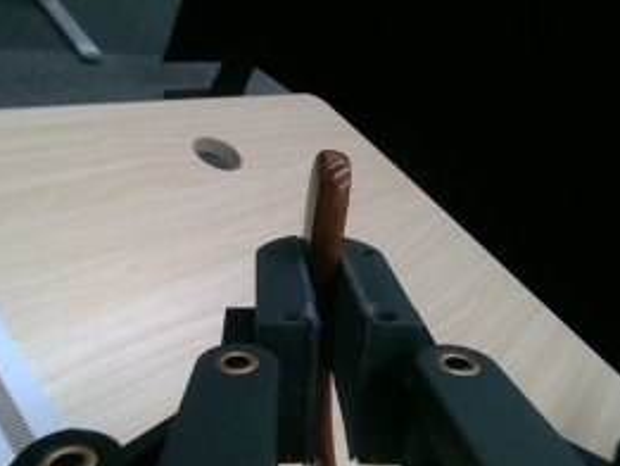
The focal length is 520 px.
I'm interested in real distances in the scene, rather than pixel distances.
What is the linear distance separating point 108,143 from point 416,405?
41.5 cm

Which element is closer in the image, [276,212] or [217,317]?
[217,317]

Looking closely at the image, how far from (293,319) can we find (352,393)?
0.016 meters

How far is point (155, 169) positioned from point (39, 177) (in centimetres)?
9.7

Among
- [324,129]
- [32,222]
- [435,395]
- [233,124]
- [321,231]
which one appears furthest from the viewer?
[324,129]

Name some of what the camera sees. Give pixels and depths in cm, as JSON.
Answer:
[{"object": "spoon handle", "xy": [329, 198], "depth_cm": 9.5}]

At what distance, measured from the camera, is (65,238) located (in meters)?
0.336

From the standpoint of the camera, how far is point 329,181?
0.095m

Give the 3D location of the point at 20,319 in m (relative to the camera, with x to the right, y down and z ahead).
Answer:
(-0.166, 0.049, 0.280)

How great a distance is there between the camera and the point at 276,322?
0.255 feet

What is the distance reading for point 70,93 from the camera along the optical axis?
1.590 meters

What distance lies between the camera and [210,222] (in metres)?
0.419

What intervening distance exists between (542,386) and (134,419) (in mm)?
370

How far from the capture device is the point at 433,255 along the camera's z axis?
0.552m

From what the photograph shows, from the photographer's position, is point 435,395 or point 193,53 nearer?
point 435,395

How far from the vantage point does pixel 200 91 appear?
1975 mm

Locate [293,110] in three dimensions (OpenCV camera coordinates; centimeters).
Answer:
(-2.2, -15.1, 64.0)

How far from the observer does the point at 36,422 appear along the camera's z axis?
0.810ft
